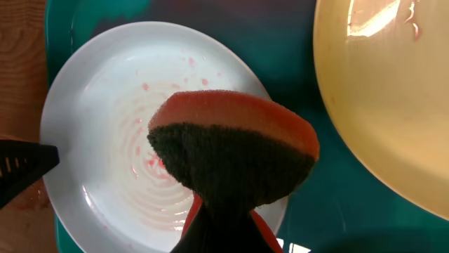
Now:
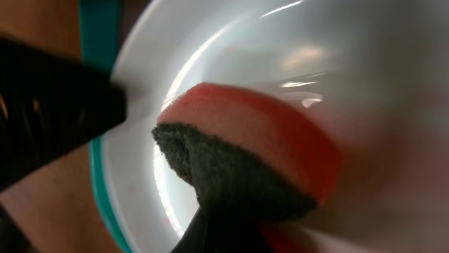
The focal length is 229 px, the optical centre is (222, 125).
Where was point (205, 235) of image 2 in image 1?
on the gripper
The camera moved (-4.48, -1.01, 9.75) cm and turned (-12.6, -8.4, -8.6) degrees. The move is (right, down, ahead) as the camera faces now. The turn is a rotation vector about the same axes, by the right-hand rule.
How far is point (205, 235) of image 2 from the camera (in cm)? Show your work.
Same point in image 1: it moves with the camera, so can't triangulate
Depth by eye ≈ 6.6 cm
